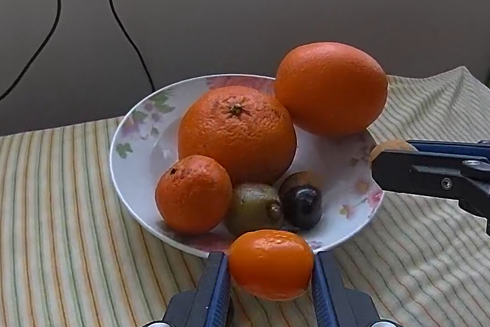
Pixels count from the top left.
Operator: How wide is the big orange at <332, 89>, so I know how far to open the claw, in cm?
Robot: Roughly 7.5 cm
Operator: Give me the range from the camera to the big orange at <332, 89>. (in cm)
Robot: Roughly 22.1 cm
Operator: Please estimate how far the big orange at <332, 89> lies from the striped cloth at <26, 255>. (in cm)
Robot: Roughly 21.6 cm
